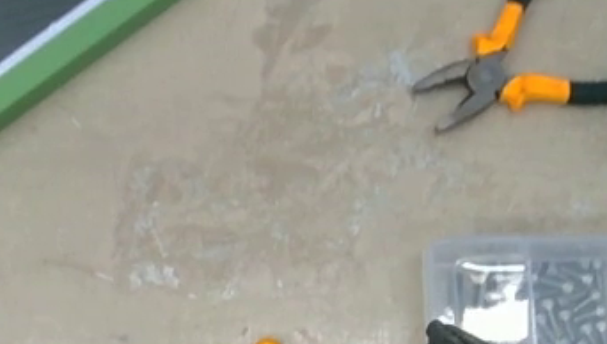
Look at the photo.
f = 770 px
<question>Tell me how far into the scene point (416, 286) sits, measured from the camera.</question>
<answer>17.2 in.</answer>
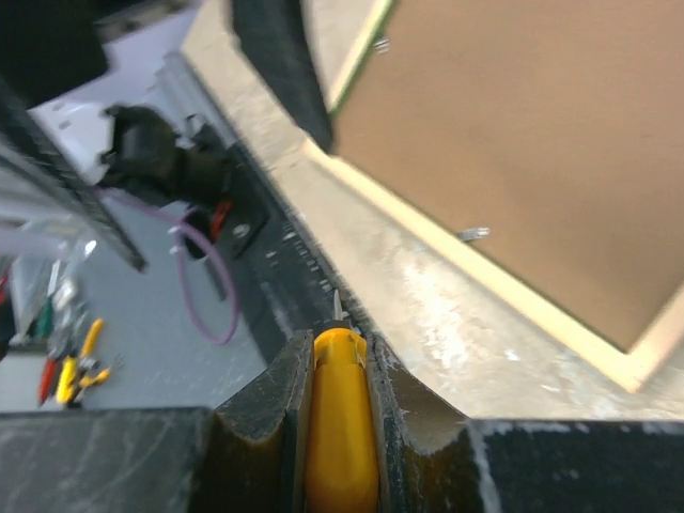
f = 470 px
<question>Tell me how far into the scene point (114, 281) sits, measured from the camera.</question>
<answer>28.9 in.</answer>
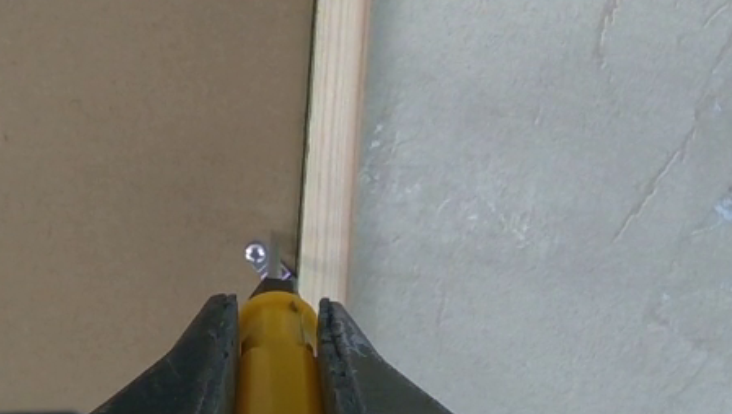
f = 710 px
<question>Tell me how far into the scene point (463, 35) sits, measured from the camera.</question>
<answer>8.9 in.</answer>
